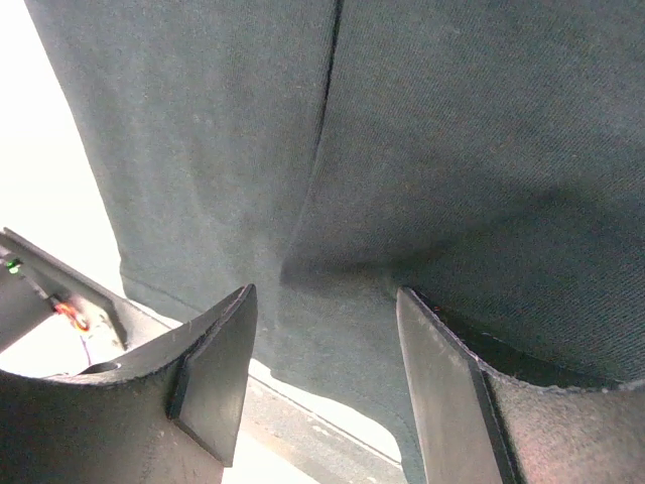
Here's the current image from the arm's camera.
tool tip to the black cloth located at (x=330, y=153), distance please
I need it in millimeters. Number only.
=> 56
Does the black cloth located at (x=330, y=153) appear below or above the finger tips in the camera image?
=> above
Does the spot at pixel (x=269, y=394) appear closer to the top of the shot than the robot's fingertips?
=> no
